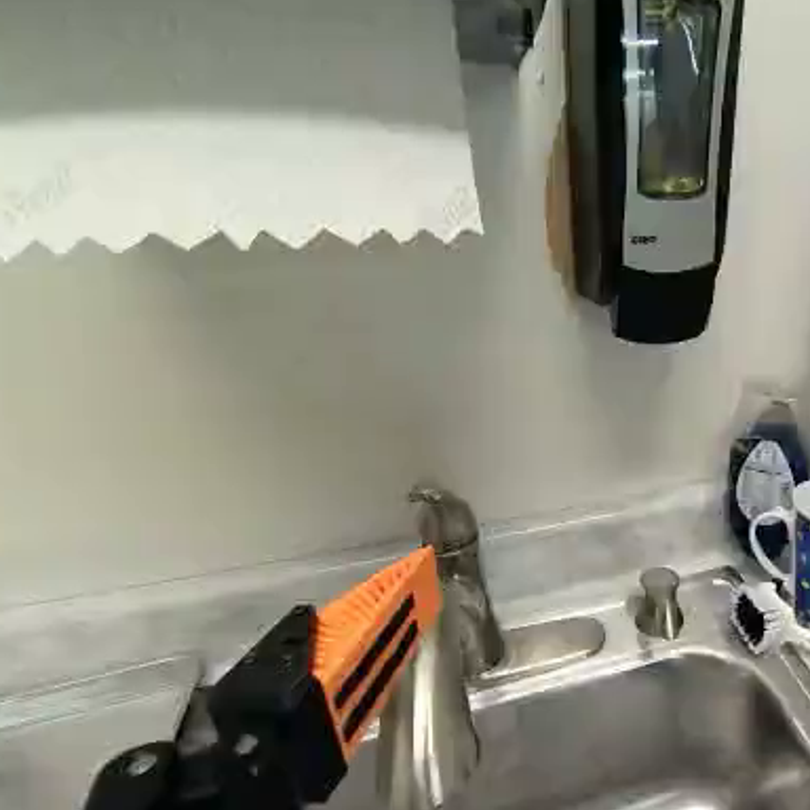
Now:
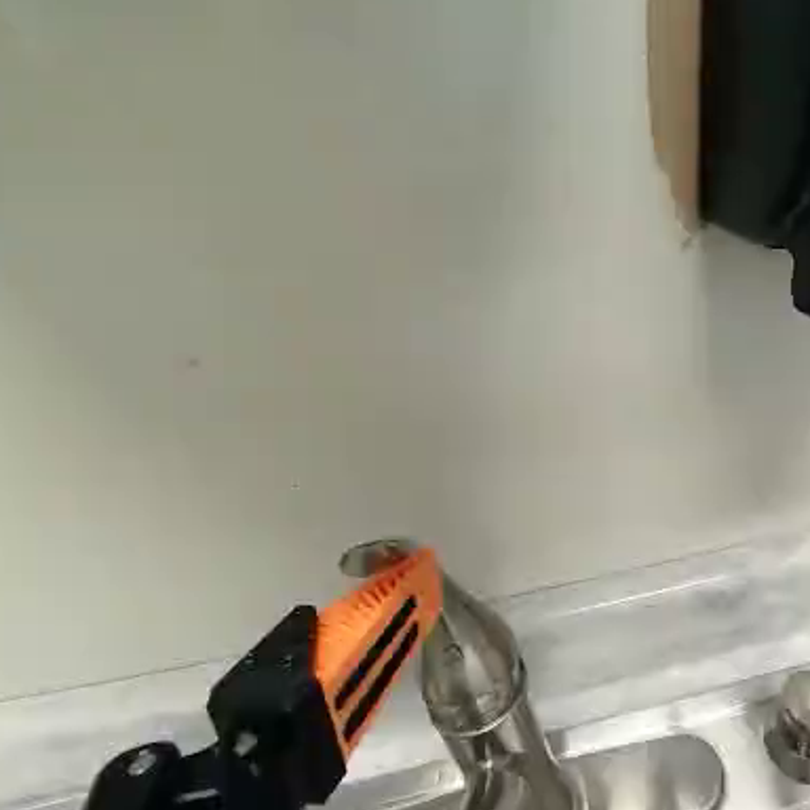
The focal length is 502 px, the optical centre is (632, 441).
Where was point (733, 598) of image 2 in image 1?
[614, 529]
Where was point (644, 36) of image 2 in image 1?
[543, 213]
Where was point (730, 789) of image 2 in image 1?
[608, 640]
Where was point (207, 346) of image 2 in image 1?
[315, 350]
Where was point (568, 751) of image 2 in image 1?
[508, 626]
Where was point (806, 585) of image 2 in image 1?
[660, 522]
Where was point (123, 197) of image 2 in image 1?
[291, 275]
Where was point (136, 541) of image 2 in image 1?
[244, 465]
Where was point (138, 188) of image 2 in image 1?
[299, 271]
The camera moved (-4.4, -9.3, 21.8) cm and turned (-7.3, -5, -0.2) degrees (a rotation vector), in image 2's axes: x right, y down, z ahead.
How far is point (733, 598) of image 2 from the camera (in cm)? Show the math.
Match in image 1: (614, 529)
Lens distortion: small
Without the rotation = (614, 529) rotated by (7.3, 5, 0.2) degrees = (658, 464)
Disparity in y = 464 - 598 = -134 px
Pixels from centre = 464 - 441 = 23 px
Depth = (focal length × move down - pixels from centre × move ahead) / disparity = (502 × (-9.3) - 23 × 21.8) / (-134) = (-4668.6 - 501.4) / (-134) = -5170 / (-134) = 38.6 cm
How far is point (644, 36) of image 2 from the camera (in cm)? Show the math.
Match in image 1: (543, 213)
Lens distortion: small
Without the rotation = (543, 213) rotated by (7.3, 5, 0.2) degrees = (584, 134)
Disparity in y = 134 - 36 = 98 px
Pixels from centre = 134 - 441 = -307 px
Depth = (focal length × move down - pixels from centre × move ahead) / disparity = (502 × (-9.3) - (-307) × 21.8) / 98 = (-4668.6 - (-6692.6)) / 98 = 2024 / 98 = 20.7 cm
